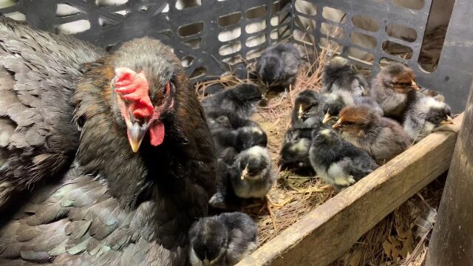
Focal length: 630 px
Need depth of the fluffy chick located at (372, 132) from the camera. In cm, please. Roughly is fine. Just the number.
70
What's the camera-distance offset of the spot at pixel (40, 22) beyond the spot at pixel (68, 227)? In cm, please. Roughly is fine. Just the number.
12
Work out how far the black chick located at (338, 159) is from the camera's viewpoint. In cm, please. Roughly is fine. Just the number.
66
